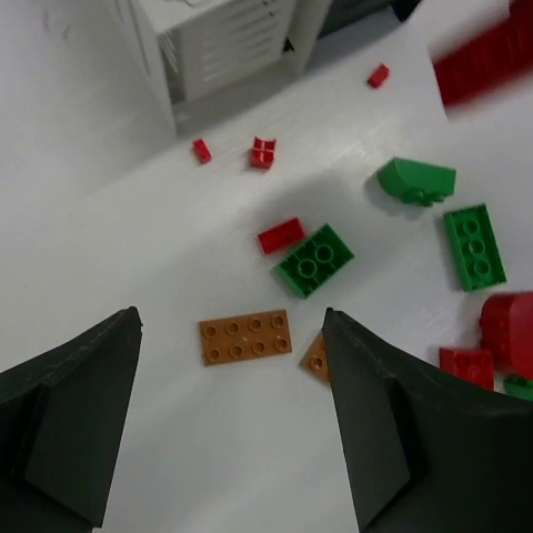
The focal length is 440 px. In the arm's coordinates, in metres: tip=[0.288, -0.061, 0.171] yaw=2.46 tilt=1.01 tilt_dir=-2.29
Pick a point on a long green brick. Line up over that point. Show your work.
Long green brick: at (323, 254)
Where the gripper would land: (225, 323)
Offset right in the image ≈ 0.071 m
Offset up in the image ≈ 0.050 m
Image right, in the arm's axes = (cos(yaw), sin(yaw)) = (cos(2.46), sin(2.46)) = (-0.777, 0.630)
Image up, in the arm's axes = (-sin(yaw), cos(yaw)) = (-0.630, -0.777)
Move = offset right × image right + offset up × image up = 0.071 × (-0.777, 0.630) + 0.050 × (-0.630, -0.777) = (-0.087, 0.006) m
New position = tip + move = (0.288, -0.061) + (-0.087, 0.006) = (0.201, -0.055) m
Length of the move = √((-0.087)² + 0.006²) = 0.087 m
Lined up already (within 0.02 m)? 0.087 ≥ 0.02, so no
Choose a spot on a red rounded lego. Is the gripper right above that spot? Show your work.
Red rounded lego: at (520, 321)
Where the gripper would land: (225, 323)
Offset right in the image ≈ 0.210 m
Offset up in the image ≈ 0.000 m
Image right, in the arm's axes = (cos(yaw), sin(yaw)) = (cos(2.46), sin(2.46)) = (-0.777, 0.630)
Image up, in the arm's axes = (-sin(yaw), cos(yaw)) = (-0.630, -0.777)
Move = offset right × image right + offset up × image up = 0.210 × (-0.777, 0.630) + 0.000 × (-0.630, -0.777) = (-0.163, 0.132) m
New position = tip + move = (0.288, -0.061) + (-0.163, 0.132) = (0.125, 0.071) m
Length of the move = √((-0.163)² + 0.132²) = 0.210 m
Lined up (within 0.02 m)? 0.210 ≥ 0.02, so no
